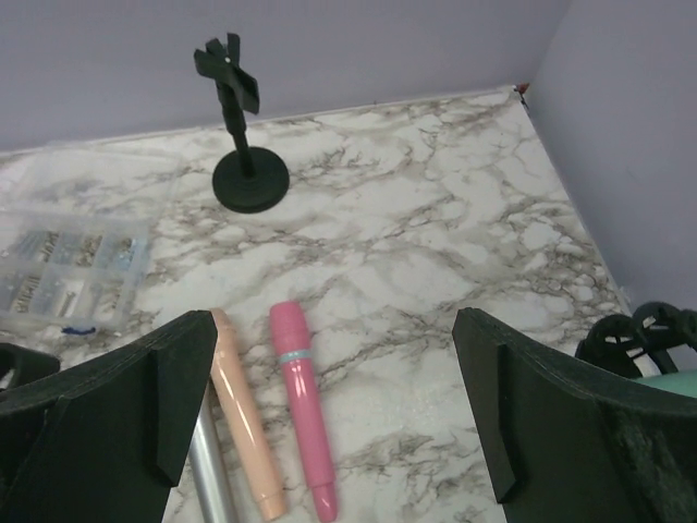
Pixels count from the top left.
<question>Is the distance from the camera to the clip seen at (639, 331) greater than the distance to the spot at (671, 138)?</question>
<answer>No</answer>
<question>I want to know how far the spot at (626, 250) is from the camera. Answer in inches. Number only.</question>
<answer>23.2</answer>
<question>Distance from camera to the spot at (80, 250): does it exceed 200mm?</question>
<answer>Yes</answer>
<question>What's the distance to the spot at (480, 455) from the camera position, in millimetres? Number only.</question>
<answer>478</answer>
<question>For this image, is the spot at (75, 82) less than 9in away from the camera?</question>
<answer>No</answer>
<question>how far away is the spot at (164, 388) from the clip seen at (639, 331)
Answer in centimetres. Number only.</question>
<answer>20.9</answer>
